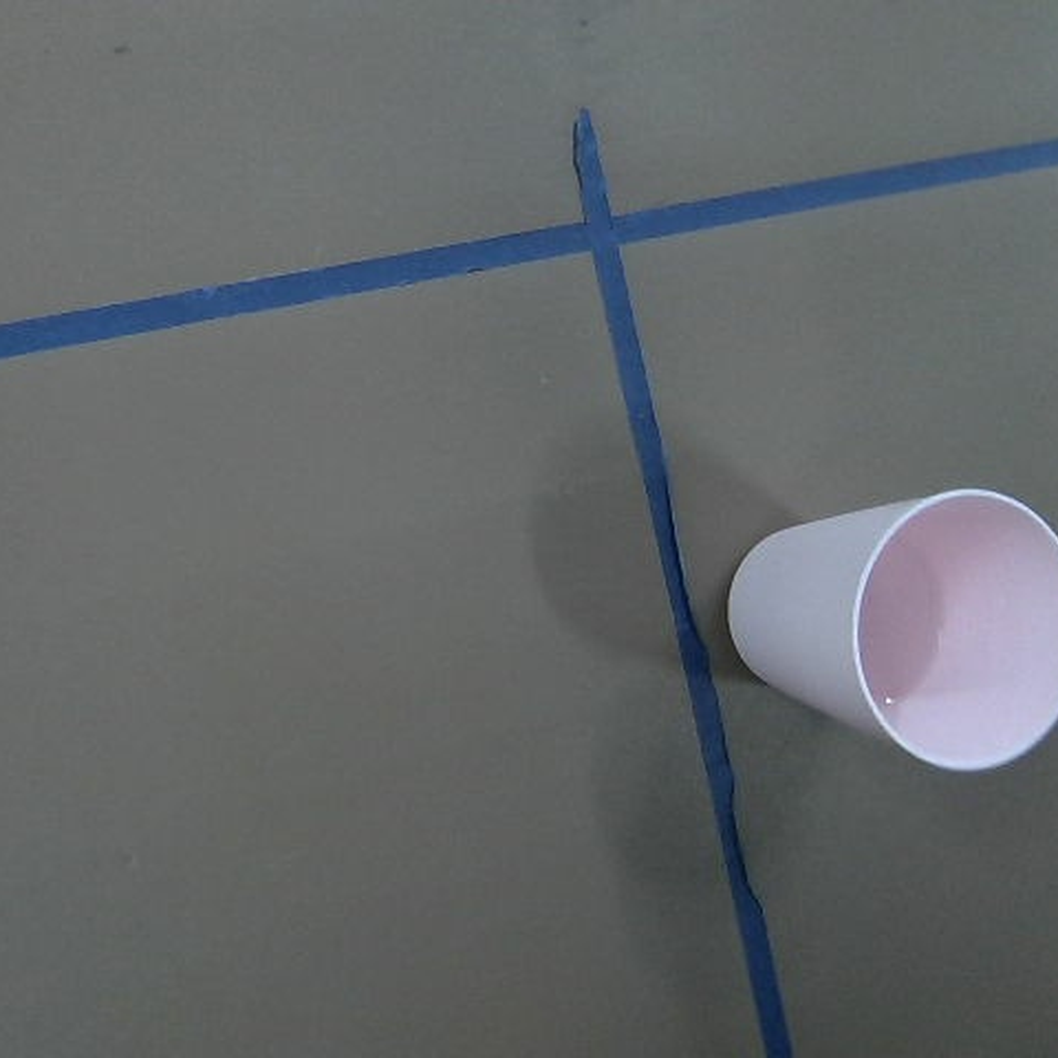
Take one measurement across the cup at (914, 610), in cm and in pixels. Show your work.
True size ~ 7.6 cm
Edges: (858, 728), (973, 490)
Apparent size = sqrt((973 - 858)**2 + (728 - 490)**2) = 264 px
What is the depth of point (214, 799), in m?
0.322
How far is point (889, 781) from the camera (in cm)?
37.7
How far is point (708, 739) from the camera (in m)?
0.360
